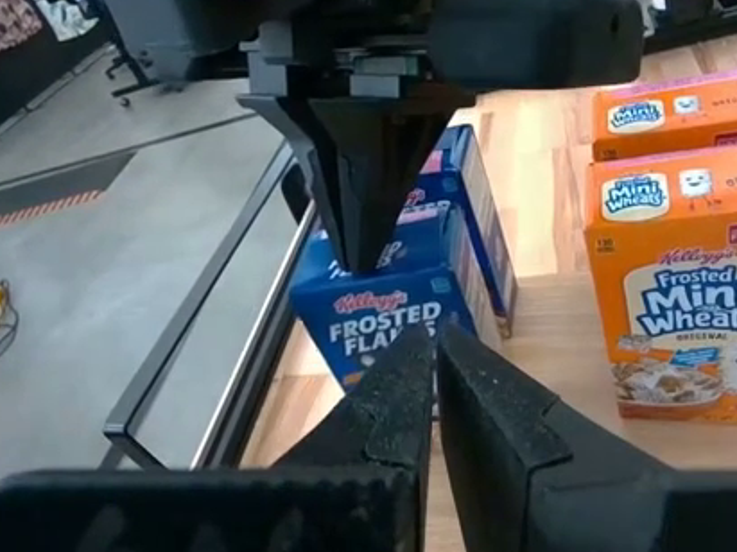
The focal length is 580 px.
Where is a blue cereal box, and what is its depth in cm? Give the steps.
Position in the image: (424, 287)
Edge pixels: (302, 319), (480, 270)
Apparent size = sqrt((480 - 302)^2 + (319 - 270)^2) = 185 px
Actual size: about 8.2 cm
Distance from the camera = focal length * actual size / apparent size = 580 * 8.2 / 185 = 25.7 cm
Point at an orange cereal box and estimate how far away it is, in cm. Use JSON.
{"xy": [719, 108], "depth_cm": 23.2}
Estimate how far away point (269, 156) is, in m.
2.85
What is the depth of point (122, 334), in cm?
214.1
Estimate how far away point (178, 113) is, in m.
3.78
